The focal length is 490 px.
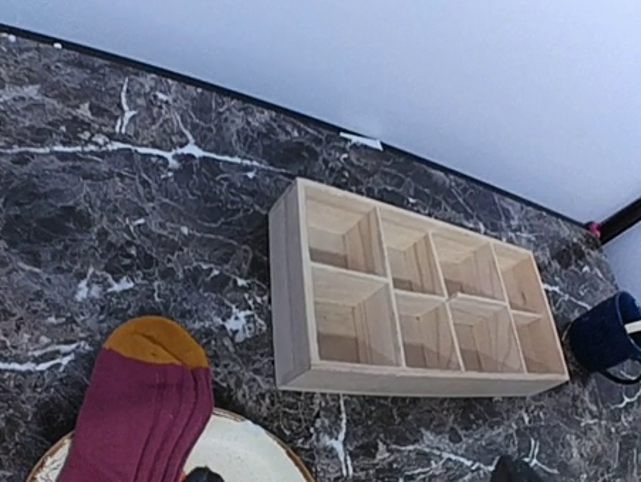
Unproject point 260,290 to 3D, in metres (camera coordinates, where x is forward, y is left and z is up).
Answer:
(0.385, 0.047, -0.039)

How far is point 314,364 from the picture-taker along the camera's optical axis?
12.24 inches

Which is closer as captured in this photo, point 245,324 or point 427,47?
point 245,324

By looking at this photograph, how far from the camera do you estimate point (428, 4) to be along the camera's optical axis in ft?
1.449

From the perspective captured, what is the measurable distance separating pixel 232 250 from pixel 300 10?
9.46 inches

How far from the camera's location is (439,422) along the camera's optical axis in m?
0.406

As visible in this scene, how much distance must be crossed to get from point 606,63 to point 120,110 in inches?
22.19

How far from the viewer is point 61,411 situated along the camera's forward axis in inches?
10.25

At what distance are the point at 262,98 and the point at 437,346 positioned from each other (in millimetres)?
320

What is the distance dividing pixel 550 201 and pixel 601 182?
100 mm

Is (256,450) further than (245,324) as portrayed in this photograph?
No

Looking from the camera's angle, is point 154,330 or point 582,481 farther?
point 582,481

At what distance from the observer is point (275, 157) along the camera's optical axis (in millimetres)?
470

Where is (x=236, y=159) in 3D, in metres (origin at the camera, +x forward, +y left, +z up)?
(0.443, 0.078, 0.074)

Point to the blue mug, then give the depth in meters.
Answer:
[607,334], 0.532 meters

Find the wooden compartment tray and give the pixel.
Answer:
(404, 314)

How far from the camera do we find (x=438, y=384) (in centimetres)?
38.2

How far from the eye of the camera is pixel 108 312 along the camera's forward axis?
12.21 inches

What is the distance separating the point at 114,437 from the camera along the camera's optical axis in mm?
243
